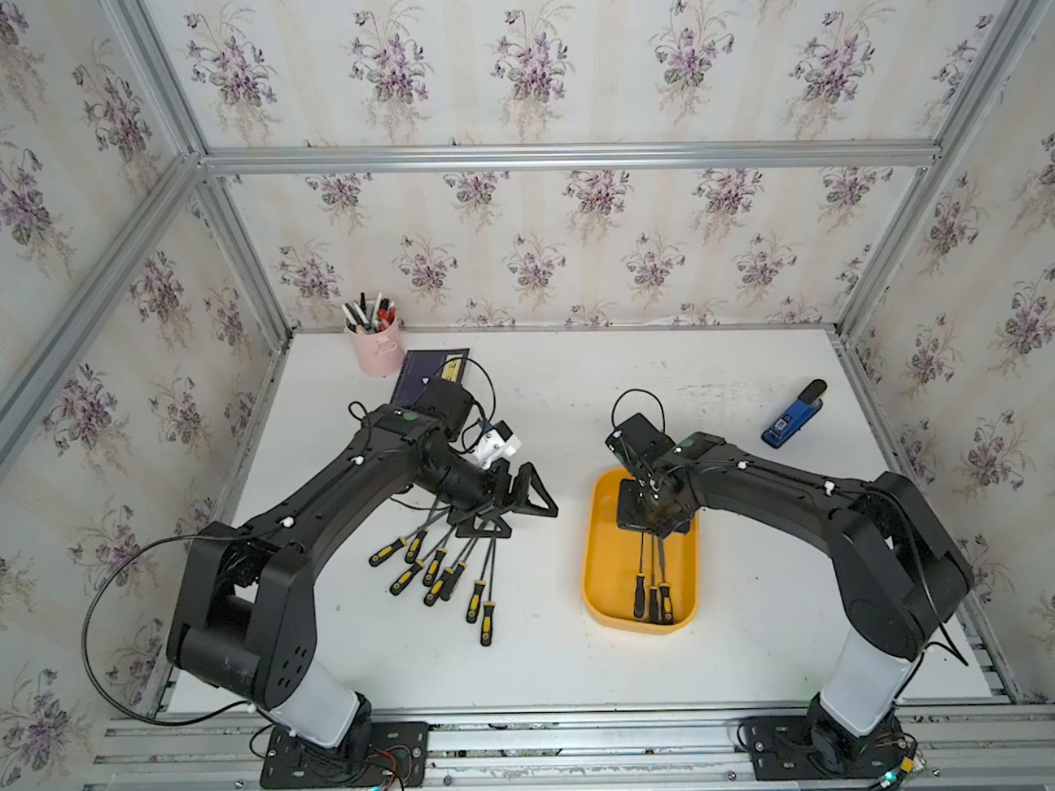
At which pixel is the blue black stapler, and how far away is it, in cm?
(808, 402), 105.7 cm
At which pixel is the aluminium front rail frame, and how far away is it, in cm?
(999, 749), 76.6 cm
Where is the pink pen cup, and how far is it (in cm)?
(374, 327), 105.2 cm
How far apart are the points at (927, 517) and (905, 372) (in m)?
0.708
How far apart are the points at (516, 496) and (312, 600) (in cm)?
28.4
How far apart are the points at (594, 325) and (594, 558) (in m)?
0.537
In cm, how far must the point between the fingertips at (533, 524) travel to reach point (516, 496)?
10.7
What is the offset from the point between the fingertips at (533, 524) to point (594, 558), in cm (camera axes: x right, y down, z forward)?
9.1, 8.0, 11.6
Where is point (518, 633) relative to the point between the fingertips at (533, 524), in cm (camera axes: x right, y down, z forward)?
-2.2, 16.5, 4.7
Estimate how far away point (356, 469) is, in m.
0.554
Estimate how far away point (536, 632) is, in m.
0.854
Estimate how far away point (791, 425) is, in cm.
106.2
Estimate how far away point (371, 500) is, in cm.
56.3
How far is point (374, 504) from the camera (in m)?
0.572
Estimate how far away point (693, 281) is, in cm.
119.4
